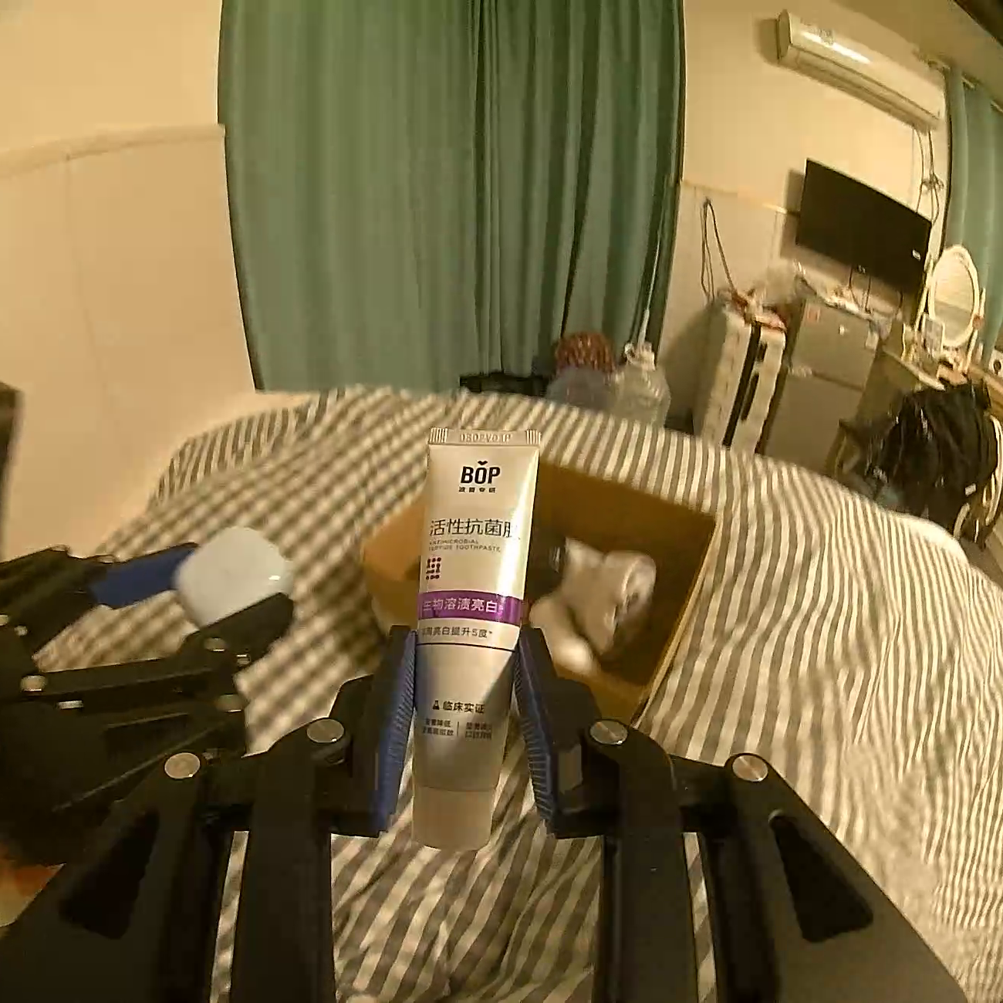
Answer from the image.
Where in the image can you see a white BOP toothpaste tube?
(478, 585)

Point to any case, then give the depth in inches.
(231, 575), 7 inches

